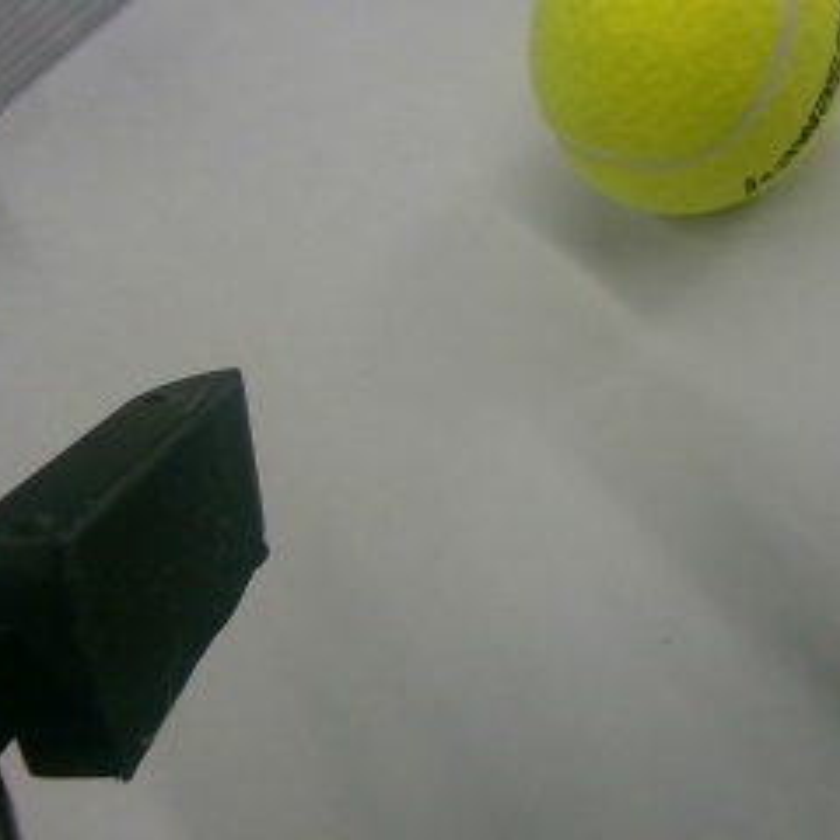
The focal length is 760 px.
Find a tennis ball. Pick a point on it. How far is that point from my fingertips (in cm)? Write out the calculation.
Where the fingertips would meet: at (591, 464), depth ≈ 11.2 cm
Tennis ball: at (687, 85), depth ≈ 13.5 cm
Forward = object depth − fingertip depth = 13.5 − 11.2 = 2.3 cm
Right of the fingertips ≈ 1.9 cm
Down from the fingertips ≈ -6.6 cm
Total distance = √(forward² + right² + down²) = √(2.3² + 1.9² + (-6.6)²) = 7.2 cm
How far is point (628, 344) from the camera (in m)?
0.175
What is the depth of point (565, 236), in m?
0.192
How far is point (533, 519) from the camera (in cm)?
16.4
